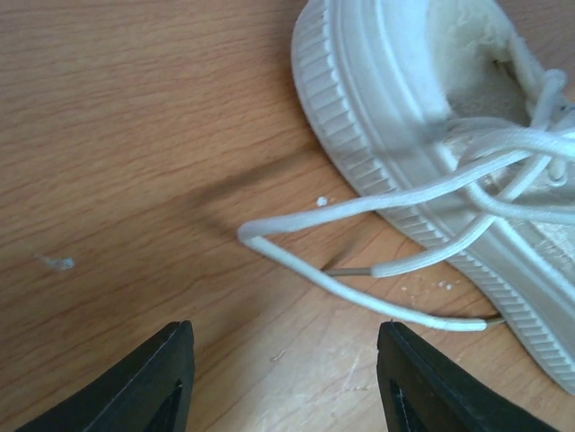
Q: Find the distance between the surface at (497,147) and the camera. Measure in cm.
A: 10.0 cm
Q: Can you tell how much farther the camera is from the surface at (556,275) than from the surface at (54,393)? Measure in cm.
A: 3.1 cm
Q: how far is the surface at (113,340) from the surface at (54,393) in real life
Measure in cm.
A: 2.0 cm
